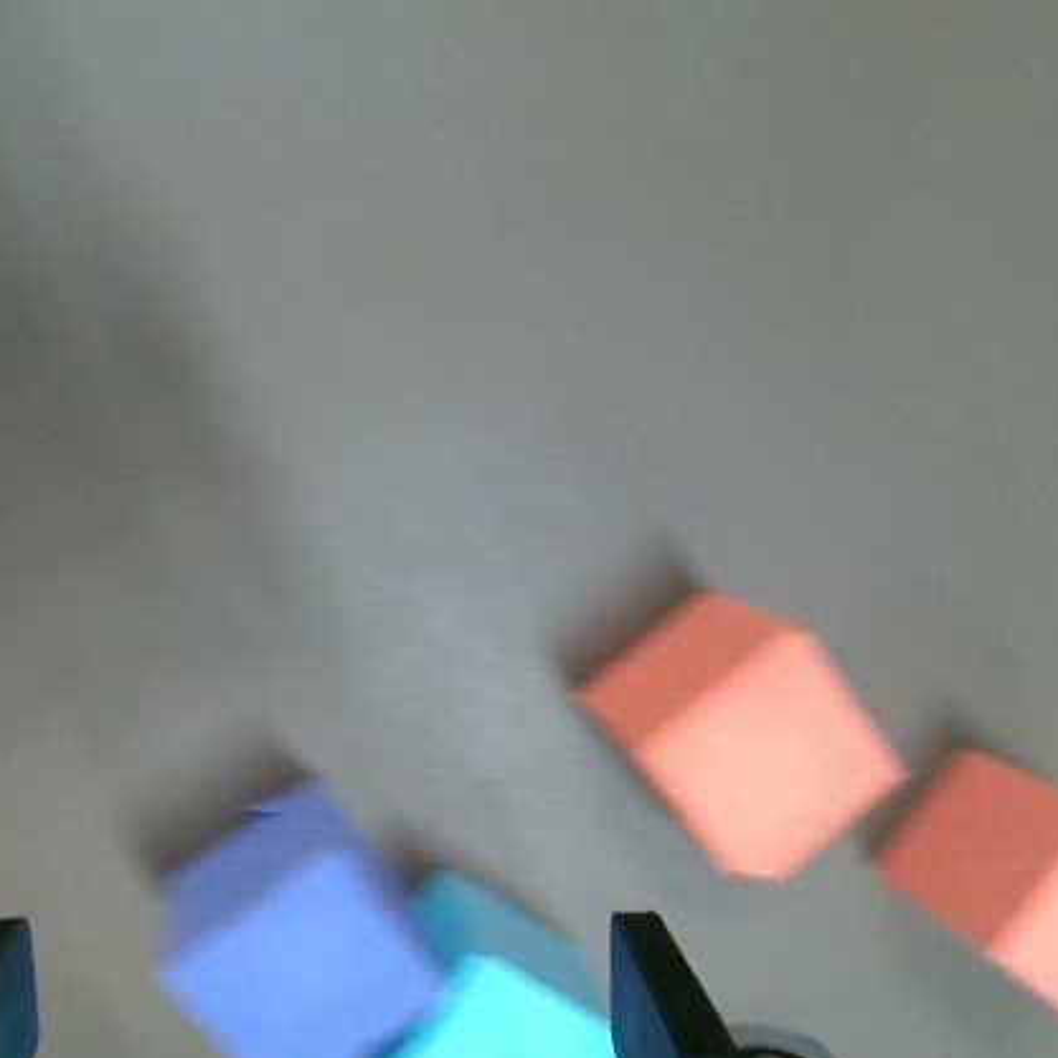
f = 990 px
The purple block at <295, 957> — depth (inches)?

~11.0 in.

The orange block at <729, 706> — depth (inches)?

~11.3 in.

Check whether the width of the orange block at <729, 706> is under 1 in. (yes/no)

No.

